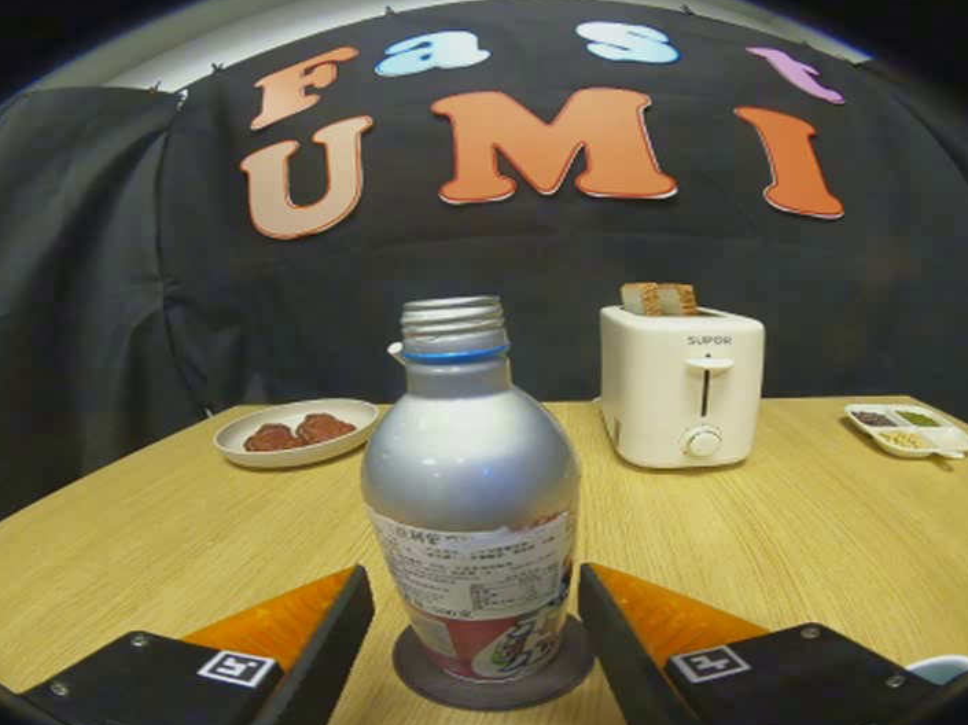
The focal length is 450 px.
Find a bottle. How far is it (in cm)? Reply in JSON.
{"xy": [471, 497], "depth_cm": 11.8}
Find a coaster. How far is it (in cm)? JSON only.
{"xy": [493, 696], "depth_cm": 16.1}
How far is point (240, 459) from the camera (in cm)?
47.6
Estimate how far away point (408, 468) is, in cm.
12.2
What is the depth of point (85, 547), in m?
0.317
